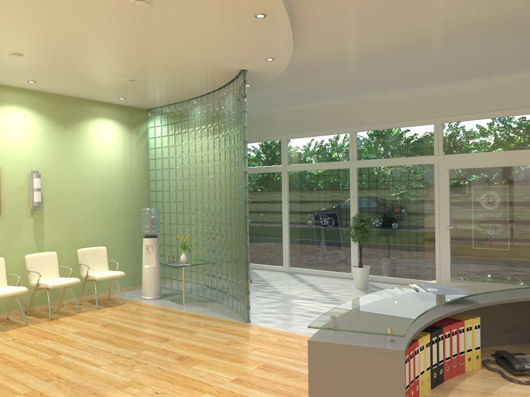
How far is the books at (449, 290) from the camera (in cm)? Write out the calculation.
Endpoints: (432, 292), (470, 292)
Real span ~ 21.7 cm
Span in the image = 470 - 432 = 38 px
Focal length ~ 460 px
Depth = focal length * real span / span in the image = 460 * 21.7 / 38 = 262.7 cm
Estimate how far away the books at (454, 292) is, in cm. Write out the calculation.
Endpoints: (431, 291), (471, 291)
Real span ~ 22.7 cm
Span in the image = 471 - 431 = 40 px
Depth = focal length * real span / span in the image = 460 * 22.7 / 40 = 261.1 cm
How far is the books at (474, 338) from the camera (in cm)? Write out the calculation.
Endpoints: (461, 313), (479, 368)
Real span ~ 33.4 cm
Span in the image = sqrt((479 - 461)**2 + (368 - 313)**2) = 58 px
Depth = focal length * real span / span in the image = 460 * 33.4 / 58 = 264.9 cm
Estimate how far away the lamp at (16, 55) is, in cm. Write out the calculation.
Endpoints: (7, 53), (23, 55)
Real span ~ 18.2 cm
Span in the image = sqrt((23 - 7)**2 + (55 - 53)**2) = 16 px
Depth = focal length * real span / span in the image = 460 * 18.2 / 16 = 523.2 cm
